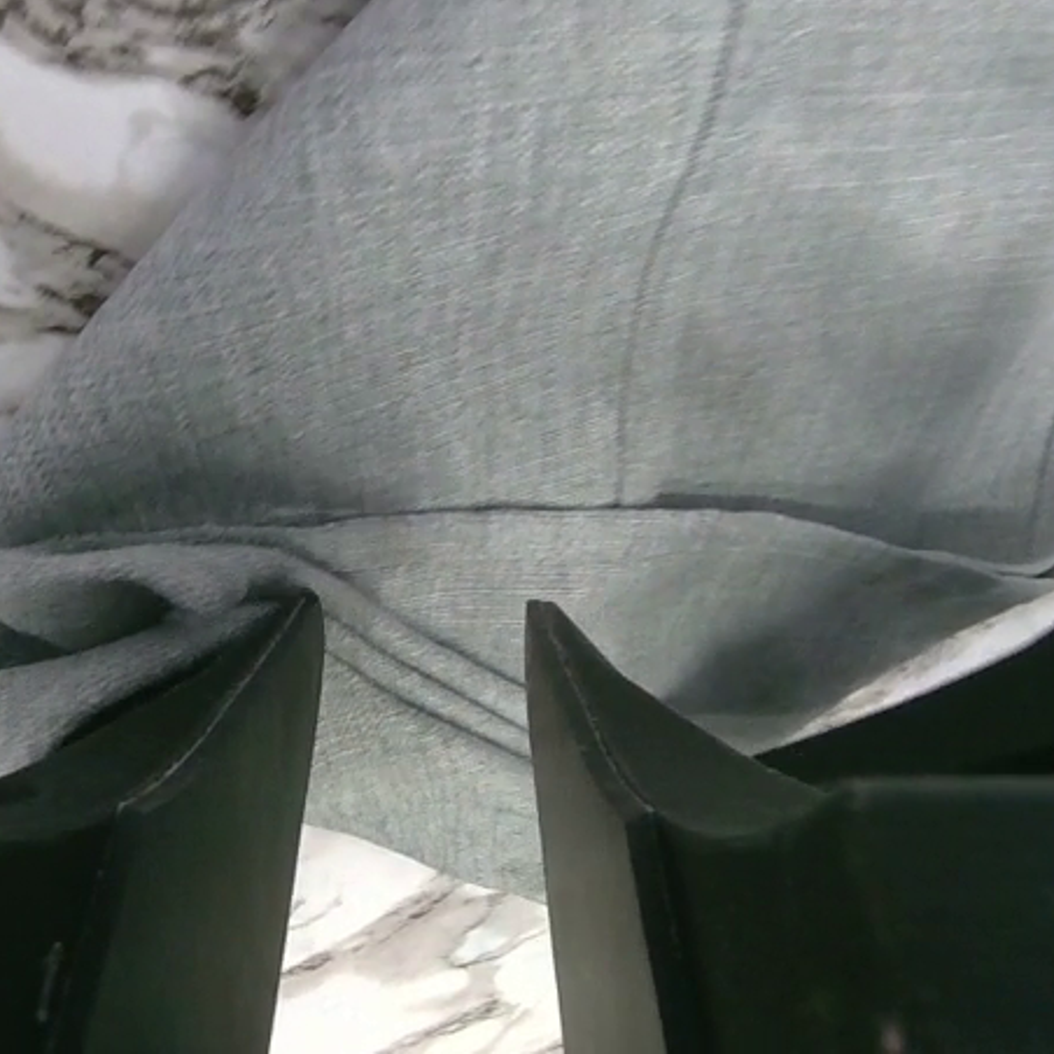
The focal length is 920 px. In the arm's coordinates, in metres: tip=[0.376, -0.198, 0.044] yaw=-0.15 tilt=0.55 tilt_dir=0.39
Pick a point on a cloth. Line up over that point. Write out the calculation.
Cloth: at (675, 285)
Spot straight below the gripper: (373, 554)
Offset right in the picture ≈ 0.061 m
Offset up in the picture ≈ 0.040 m
Picture right, in the arm's axes = (cos(yaw), sin(yaw)) = (cos(-0.15), sin(-0.15)) = (0.989, -0.149)
Picture up, in the arm's axes = (-sin(yaw), cos(yaw)) = (0.149, 0.989)
Move = offset right × picture right + offset up × picture up = 0.061 × (0.989, -0.149) + 0.040 × (0.149, 0.989) = (0.066, 0.030) m
Target = tip + move = (0.376, -0.198) + (0.066, 0.030) = (0.442, -0.168) m
Distance to move = √(0.066² + 0.030²) = 0.072 m
Lined up before the move (within 0.02 m)? 0.072 ≥ 0.02, so no
